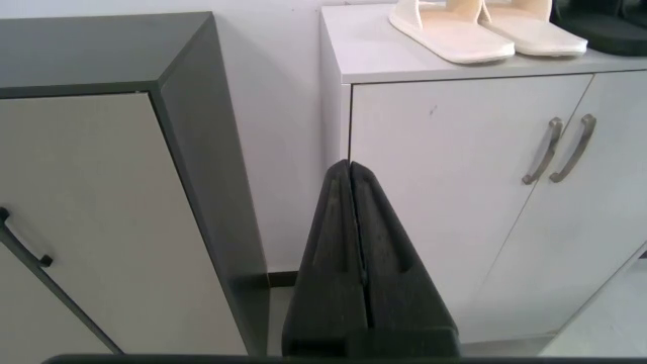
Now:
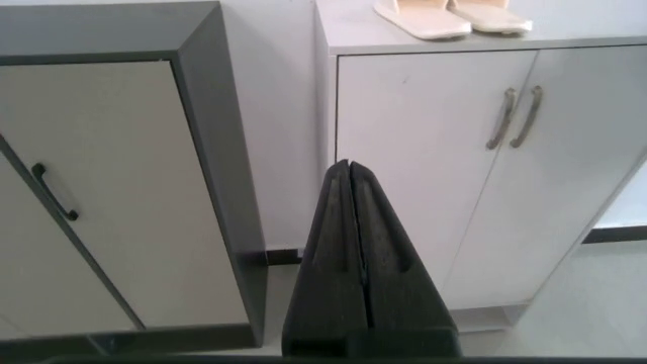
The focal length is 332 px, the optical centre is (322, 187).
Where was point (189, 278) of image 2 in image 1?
[183, 319]
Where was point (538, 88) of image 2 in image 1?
[589, 117]
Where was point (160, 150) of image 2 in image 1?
[141, 192]
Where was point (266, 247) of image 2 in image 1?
[268, 269]
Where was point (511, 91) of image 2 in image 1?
[556, 120]
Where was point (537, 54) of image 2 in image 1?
[592, 78]
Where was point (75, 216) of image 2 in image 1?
[48, 262]
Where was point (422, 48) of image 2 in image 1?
[453, 73]
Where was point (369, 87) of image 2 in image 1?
[388, 119]
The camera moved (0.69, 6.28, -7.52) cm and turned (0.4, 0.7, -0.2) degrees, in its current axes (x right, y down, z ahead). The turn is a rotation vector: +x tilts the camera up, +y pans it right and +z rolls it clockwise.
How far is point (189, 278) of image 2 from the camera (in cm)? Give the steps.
Match in image 1: (183, 319)
Lens distortion: small
Corrected for the turn = (183, 319) rotated by (-0.4, -0.7, 0.2) degrees = (177, 322)
Disparity in y = 322 - 278 = 44 px
Pixels from centre = 322 - 187 = 135 px
Depth = (focal length * move down - pixels from centre * move ahead) / disparity = (332 * 6.28 - 135 * (-7.52)) / 44 = (2084.96 - (-1015.2)) / 44 = 3100.16 / 44 = 70.5 cm
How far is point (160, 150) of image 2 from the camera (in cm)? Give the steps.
Match in image 1: (141, 192)
Lens distortion: small
Corrected for the turn = (141, 192) rotated by (-0.4, -0.7, 0.2) degrees = (136, 194)
Disparity in y = 194 - 150 = 44 px
Pixels from centre = 194 - 187 = 7 px
Depth = (focal length * move down - pixels from centre * move ahead) / disparity = (332 * 6.28 - 7 * (-7.52)) / 44 = (2084.96 - (-52.64)) / 44 = 2137.6 / 44 = 48.6 cm
